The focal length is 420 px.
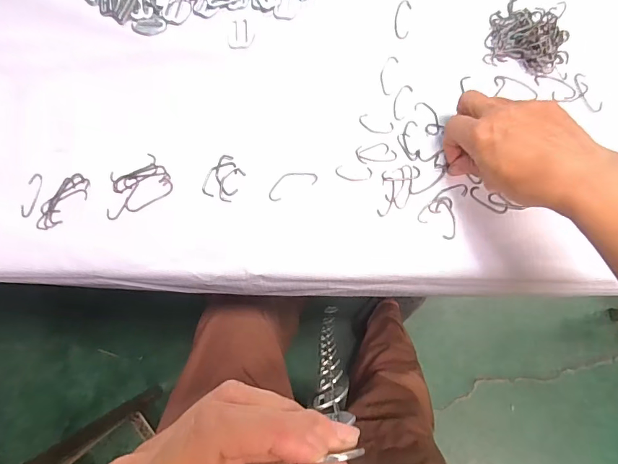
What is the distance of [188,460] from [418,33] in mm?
386

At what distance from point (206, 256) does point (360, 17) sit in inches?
10.33

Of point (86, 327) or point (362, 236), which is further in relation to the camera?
point (86, 327)

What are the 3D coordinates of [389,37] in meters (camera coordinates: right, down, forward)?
(0.074, -0.180, 0.386)

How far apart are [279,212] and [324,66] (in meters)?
0.14

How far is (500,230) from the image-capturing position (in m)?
0.36

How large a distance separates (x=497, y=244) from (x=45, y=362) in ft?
4.10

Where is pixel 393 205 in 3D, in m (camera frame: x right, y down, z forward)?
(0.073, -0.023, 0.364)

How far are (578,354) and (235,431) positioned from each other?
1.20 meters

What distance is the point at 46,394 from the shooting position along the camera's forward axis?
3.733 ft

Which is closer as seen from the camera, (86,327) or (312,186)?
(312,186)

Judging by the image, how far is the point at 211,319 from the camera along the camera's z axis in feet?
1.67

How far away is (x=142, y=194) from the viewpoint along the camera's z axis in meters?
0.38

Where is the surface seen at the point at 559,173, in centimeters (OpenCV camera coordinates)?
(15.7, -3.7, 26.3)

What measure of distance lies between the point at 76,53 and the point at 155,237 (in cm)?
19.6

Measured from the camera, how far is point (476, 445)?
3.459 ft

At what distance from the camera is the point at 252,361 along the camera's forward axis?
1.624ft

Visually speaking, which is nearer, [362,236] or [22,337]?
[362,236]

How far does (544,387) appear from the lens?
106.9 cm

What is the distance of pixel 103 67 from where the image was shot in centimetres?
39.5

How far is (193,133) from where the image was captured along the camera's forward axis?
1.254ft
